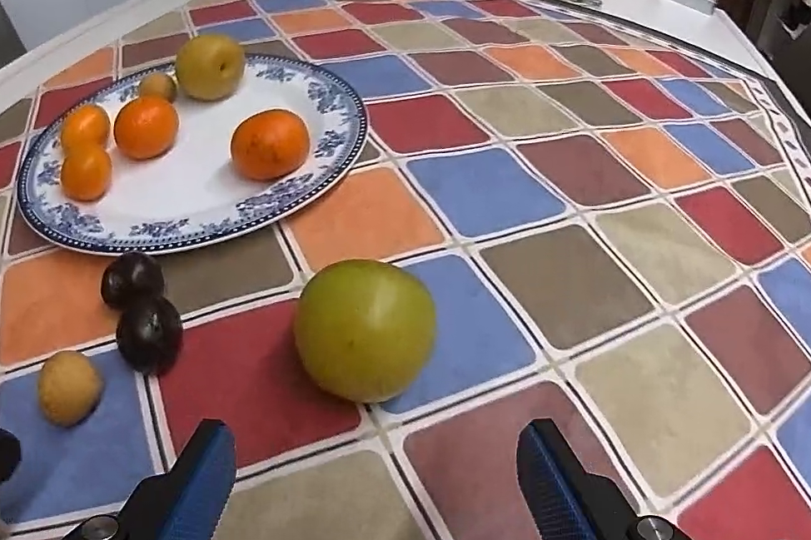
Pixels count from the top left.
the large green fruit at (366, 314) width (real): 1.8 inches.
far object the large green fruit at (366, 314) vs the blue-and-white plate: The blue-and-white plate.
